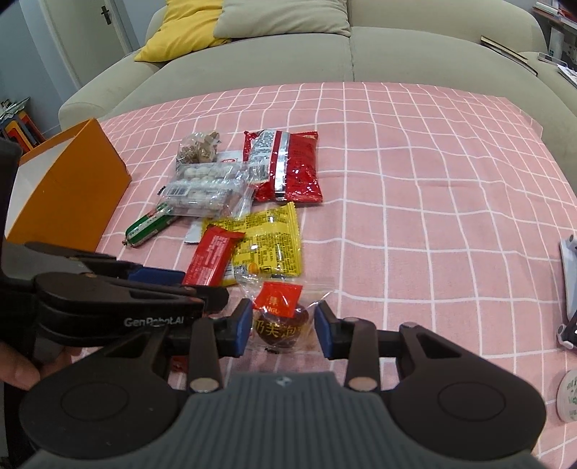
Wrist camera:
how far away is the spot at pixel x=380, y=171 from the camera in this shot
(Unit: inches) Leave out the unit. 10.6
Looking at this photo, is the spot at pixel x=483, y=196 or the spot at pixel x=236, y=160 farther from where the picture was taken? spot at pixel x=236, y=160
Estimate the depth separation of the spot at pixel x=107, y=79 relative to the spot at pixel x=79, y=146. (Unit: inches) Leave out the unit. 18.4
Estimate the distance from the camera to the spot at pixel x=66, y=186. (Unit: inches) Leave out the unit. 8.8
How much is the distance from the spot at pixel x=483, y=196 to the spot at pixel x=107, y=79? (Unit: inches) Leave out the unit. 45.1
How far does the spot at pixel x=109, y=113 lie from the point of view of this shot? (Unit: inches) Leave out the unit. 24.8
